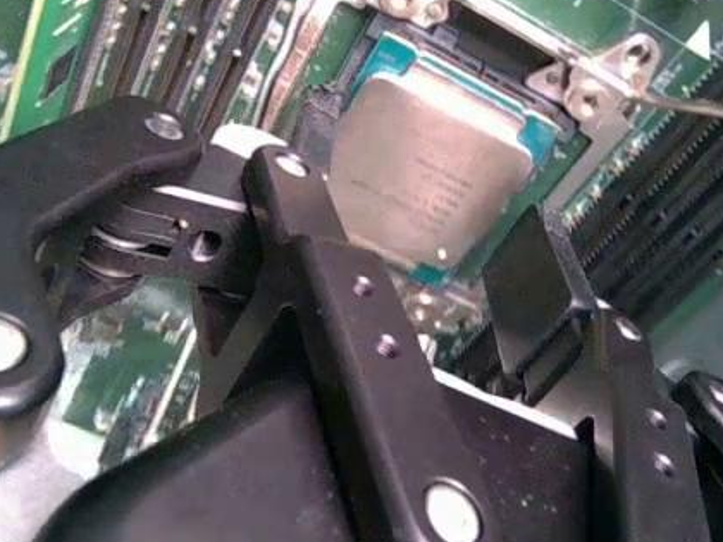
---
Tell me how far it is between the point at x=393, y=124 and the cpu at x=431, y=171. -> It comes to 0.6 inches.
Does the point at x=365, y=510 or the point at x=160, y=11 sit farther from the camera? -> The point at x=160, y=11 is the farther one.
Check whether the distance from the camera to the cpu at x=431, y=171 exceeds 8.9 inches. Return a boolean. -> false
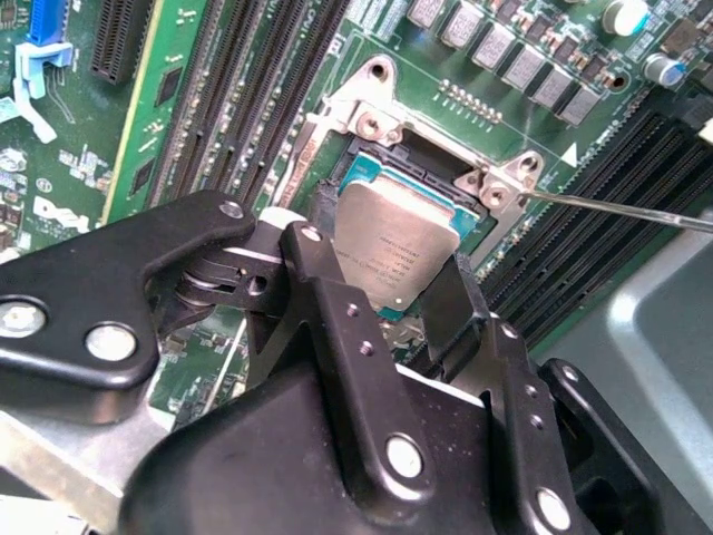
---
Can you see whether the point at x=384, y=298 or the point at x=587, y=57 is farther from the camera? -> Looks like the point at x=384, y=298.
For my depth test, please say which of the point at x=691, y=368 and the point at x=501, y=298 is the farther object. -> The point at x=501, y=298 lies farther out.
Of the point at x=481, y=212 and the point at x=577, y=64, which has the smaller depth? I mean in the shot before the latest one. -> I'd say the point at x=577, y=64.
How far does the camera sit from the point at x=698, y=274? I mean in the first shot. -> Maybe 6.9 inches.
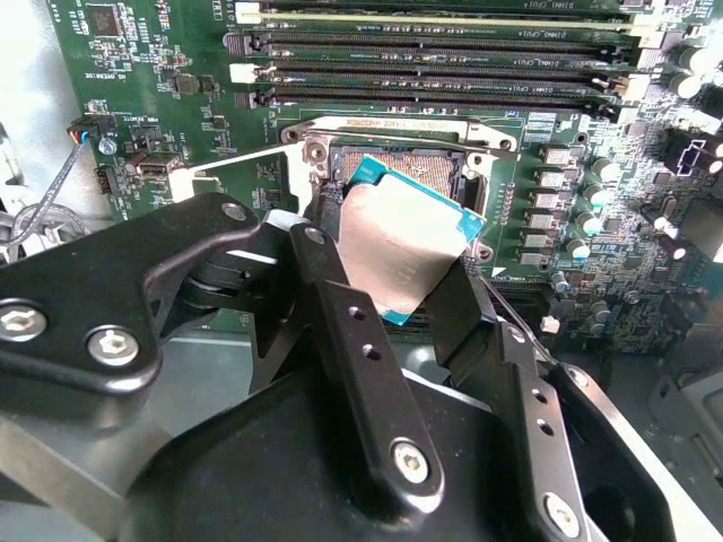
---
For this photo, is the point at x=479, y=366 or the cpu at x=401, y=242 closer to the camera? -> The closer one is the point at x=479, y=366.
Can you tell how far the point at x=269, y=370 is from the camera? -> 3.9 inches.
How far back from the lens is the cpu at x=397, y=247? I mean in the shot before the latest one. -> That's 5.8 inches.
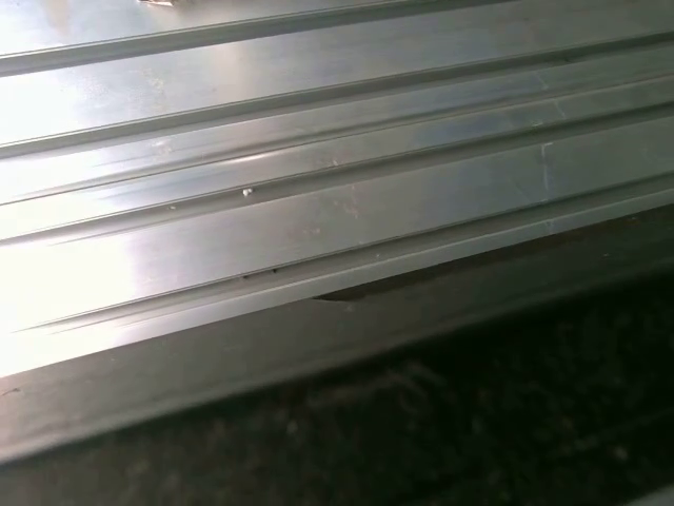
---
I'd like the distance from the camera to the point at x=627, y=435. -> Approximately 8.3 inches.
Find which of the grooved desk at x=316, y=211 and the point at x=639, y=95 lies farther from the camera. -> That would be the point at x=639, y=95.
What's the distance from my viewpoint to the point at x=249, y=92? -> Its depth is about 7.8 inches.
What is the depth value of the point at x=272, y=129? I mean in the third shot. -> Somewhere near 7.8 inches.
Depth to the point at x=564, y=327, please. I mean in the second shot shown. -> Somewhere near 7.1 inches.
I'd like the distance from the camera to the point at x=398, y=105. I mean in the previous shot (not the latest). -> It's about 7.4 inches away.
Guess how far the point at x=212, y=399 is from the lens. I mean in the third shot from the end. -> That's 8.4 inches.
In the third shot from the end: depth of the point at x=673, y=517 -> The point at x=673, y=517 sits about 3.3 inches away.
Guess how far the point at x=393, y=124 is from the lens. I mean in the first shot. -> About 5.8 inches.
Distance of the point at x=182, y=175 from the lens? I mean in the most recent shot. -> About 7.6 inches from the camera.
